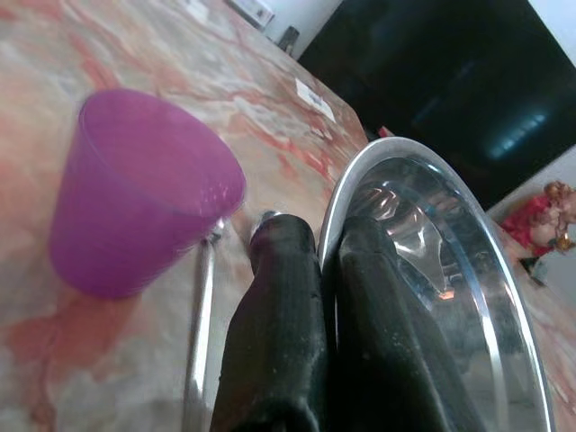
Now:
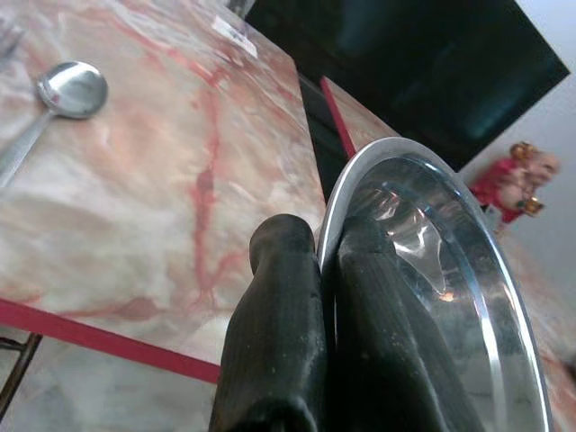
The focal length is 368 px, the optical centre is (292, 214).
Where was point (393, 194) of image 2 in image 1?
moved
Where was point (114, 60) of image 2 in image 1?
[266, 179]
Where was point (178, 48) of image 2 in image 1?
[291, 138]
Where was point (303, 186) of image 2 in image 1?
hidden
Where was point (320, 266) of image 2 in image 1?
on the gripper
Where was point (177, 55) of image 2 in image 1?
[295, 148]
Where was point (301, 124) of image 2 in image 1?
hidden
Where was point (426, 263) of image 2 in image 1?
moved
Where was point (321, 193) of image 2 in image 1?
hidden
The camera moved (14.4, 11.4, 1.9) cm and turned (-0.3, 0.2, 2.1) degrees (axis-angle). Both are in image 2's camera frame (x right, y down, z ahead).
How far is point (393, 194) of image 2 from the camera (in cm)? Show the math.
In image 1: it moved, so can't triangulate
Estimated depth ≈ 16.3 cm
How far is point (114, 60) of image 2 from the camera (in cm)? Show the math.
In image 1: (266, 179)
Lens distortion: small
With the camera's turn undone = (266, 179) rotated by (0.3, -0.2, -2.1) degrees = (263, 178)
Parallax in x = 263 - 114 = 149 px
Pixels from centre = 263 - 292 = -29 px
Depth = (focal length × move right - pixels from centre × move ahead) / parallax = (368 × 14.4 - (-29) × 1.9) / 149 = (5299.2 - (-55.1)) / 149 = 5354.3 / 149 = 35.9 cm
